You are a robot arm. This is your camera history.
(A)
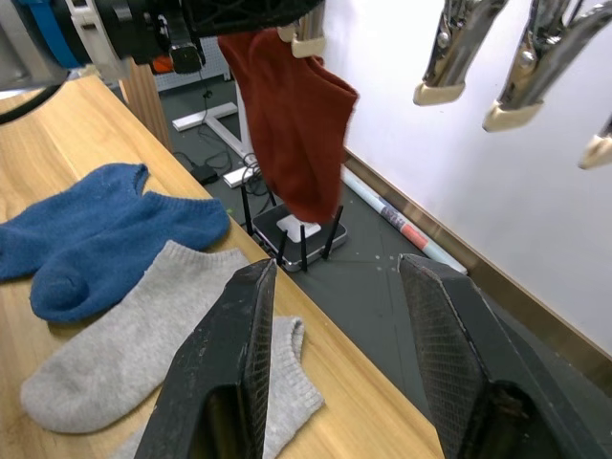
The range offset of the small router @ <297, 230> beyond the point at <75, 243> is 0.807 m.
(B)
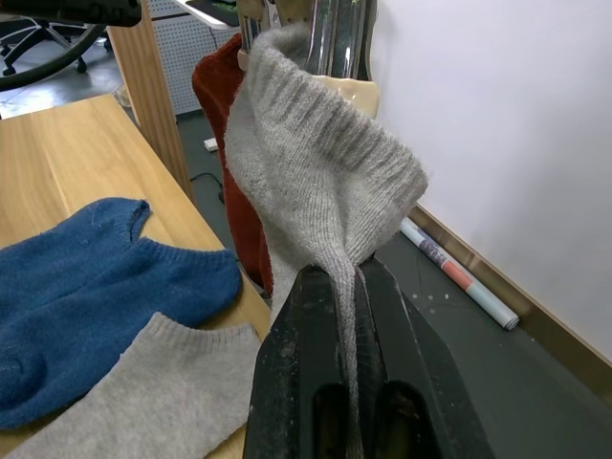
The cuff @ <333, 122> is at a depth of 0.082 m.
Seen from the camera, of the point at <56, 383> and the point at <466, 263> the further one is the point at <466, 263>.
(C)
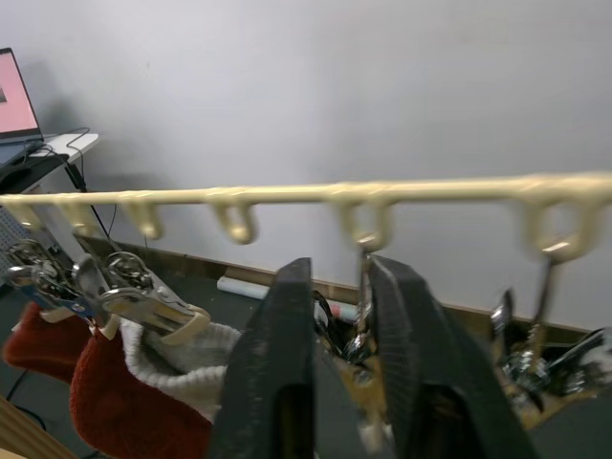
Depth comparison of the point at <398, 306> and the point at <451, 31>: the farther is the point at <451, 31>.
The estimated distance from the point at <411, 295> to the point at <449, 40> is 0.697 m.
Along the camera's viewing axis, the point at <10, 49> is 0.874 m out.
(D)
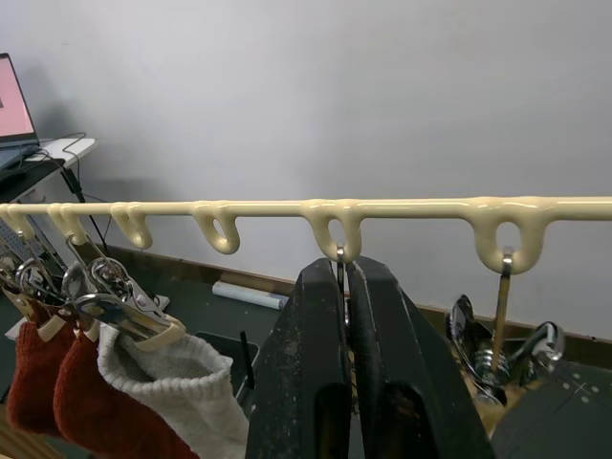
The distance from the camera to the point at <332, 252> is 0.109 m.
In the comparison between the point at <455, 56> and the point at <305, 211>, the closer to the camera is the point at <305, 211>.
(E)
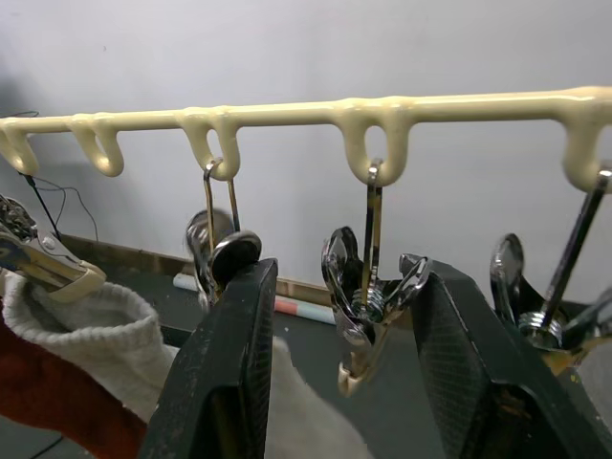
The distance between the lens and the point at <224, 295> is 0.078 m.
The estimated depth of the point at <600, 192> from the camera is 0.082 m.
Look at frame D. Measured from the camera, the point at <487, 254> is 0.099 m away.
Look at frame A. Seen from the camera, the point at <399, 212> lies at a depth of 1.273 m.
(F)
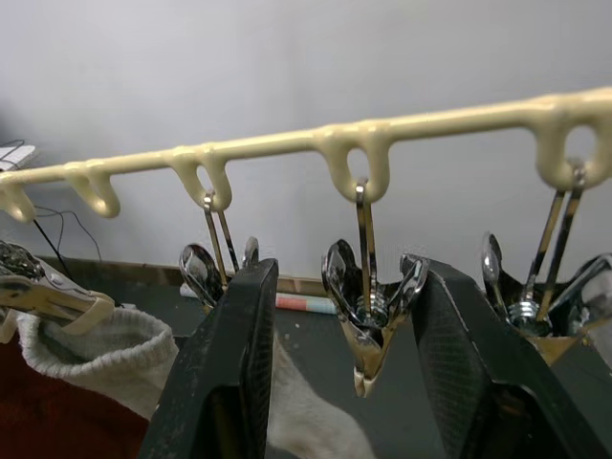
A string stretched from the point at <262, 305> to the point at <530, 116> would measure 0.072 m.
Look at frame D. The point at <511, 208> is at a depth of 0.089 m.
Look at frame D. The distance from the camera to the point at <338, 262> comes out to 0.109 m.
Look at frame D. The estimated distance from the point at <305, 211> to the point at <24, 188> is 0.988 m.
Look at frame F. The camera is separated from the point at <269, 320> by 0.086 m.
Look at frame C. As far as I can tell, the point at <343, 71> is 0.732 m from the camera.
